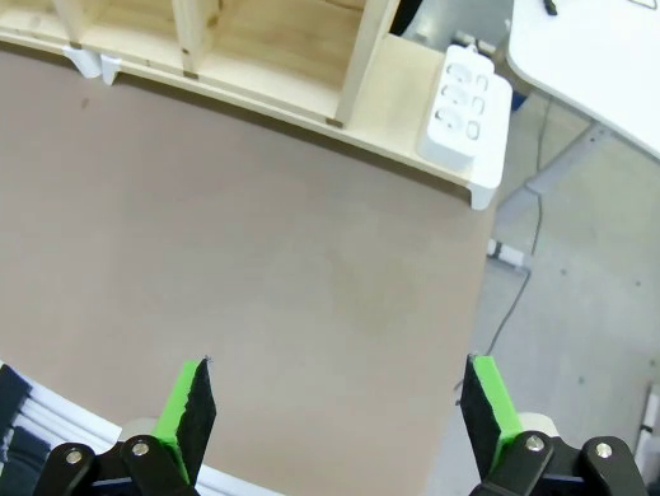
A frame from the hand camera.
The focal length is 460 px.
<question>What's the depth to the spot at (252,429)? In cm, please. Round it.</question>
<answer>47</answer>
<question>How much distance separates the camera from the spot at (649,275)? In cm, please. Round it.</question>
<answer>171</answer>
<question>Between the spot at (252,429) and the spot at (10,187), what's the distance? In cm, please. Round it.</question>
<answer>44</answer>
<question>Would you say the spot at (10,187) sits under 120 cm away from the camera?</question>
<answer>Yep.</answer>
